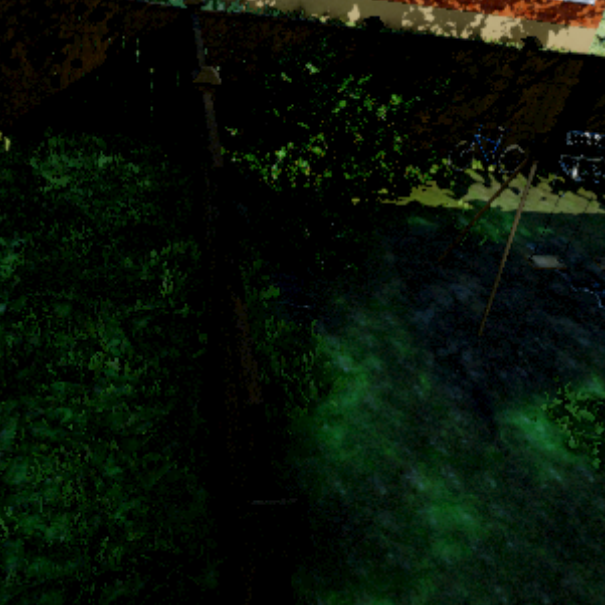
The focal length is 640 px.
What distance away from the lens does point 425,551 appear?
19.8 feet

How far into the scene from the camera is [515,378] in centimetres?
823

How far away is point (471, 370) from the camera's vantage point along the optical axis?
8187 millimetres

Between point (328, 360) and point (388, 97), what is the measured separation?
613 cm

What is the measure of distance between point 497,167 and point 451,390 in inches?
253

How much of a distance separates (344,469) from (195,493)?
153 cm

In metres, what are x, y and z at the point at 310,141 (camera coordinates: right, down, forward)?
(0.17, -2.51, 10.18)

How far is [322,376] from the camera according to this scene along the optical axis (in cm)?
766

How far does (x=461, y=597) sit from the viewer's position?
5.73m

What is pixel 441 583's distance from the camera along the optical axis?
581 centimetres

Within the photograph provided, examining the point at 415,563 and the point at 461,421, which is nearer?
the point at 415,563

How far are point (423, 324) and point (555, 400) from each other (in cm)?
197

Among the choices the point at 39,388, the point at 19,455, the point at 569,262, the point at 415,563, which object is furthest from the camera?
the point at 569,262

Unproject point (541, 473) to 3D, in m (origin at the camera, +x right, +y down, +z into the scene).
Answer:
(2.71, 1.93, 7.07)

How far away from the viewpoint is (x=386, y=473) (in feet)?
22.0

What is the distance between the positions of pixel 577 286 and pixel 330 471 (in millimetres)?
5782

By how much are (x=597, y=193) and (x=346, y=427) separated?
8779 mm

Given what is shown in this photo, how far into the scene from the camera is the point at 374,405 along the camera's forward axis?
7.42m

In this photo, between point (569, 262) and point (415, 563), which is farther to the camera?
point (569, 262)

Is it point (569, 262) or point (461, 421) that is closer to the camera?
point (461, 421)

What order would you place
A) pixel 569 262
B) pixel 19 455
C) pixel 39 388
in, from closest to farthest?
pixel 19 455, pixel 39 388, pixel 569 262

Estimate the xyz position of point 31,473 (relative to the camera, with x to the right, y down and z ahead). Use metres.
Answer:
(-2.58, 1.65, 6.29)

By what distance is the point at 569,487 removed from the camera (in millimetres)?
6988
